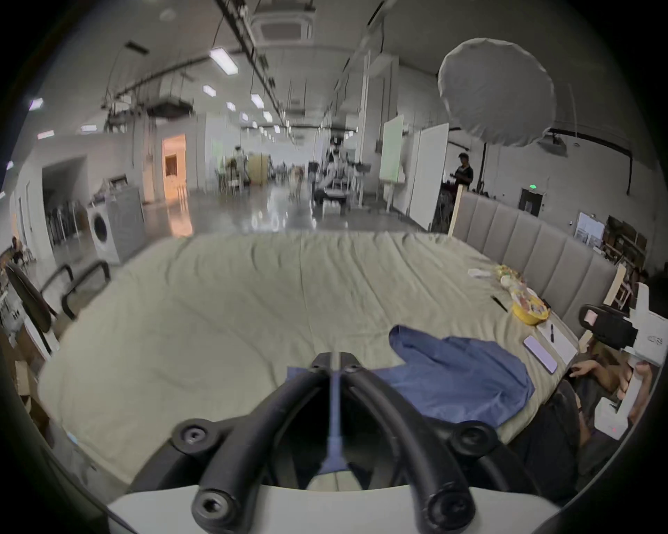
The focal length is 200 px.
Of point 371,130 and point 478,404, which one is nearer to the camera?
point 478,404

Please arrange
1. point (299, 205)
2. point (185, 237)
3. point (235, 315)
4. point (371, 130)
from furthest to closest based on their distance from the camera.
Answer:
point (371, 130) > point (299, 205) > point (185, 237) > point (235, 315)

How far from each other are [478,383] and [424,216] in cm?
313.5

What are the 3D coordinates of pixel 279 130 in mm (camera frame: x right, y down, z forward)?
(-1974, -5005, 5911)

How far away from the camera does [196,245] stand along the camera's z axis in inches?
32.51

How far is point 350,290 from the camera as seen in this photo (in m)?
0.61

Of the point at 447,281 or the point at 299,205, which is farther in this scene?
the point at 299,205

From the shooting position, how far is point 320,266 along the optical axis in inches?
28.95

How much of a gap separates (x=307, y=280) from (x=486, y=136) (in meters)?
1.53

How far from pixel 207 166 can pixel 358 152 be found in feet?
16.21

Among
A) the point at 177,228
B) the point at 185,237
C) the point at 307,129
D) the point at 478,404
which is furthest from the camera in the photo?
the point at 307,129

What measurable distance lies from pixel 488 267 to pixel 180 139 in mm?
8339

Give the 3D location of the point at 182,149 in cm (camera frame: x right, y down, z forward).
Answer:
(-520.5, -405.9, 464.1)

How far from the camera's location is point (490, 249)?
933 millimetres

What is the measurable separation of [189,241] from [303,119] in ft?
24.20

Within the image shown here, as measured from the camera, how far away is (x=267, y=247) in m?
0.85

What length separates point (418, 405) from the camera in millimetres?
288

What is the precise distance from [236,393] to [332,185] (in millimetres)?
4322

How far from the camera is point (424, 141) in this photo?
2.74m

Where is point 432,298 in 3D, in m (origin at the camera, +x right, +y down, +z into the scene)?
(0.327, 0.102, 0.603)

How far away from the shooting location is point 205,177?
17.137 feet

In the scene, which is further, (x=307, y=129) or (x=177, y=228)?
(x=307, y=129)

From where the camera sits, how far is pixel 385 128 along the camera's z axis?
12.571ft
